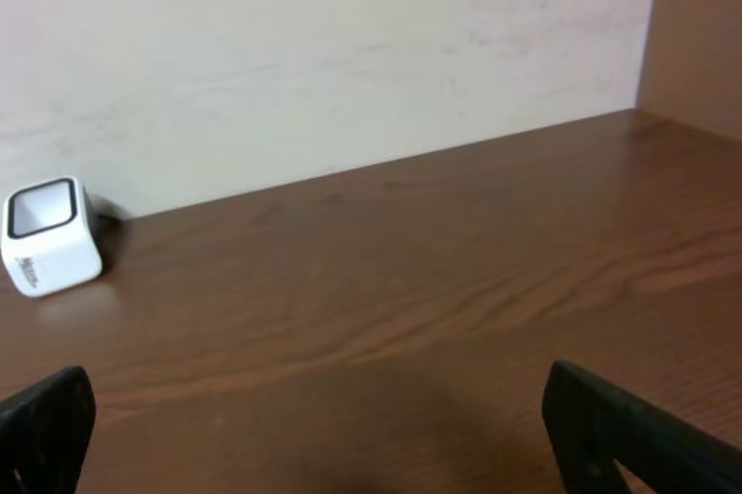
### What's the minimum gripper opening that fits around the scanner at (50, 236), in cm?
8.9

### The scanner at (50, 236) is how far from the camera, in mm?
443

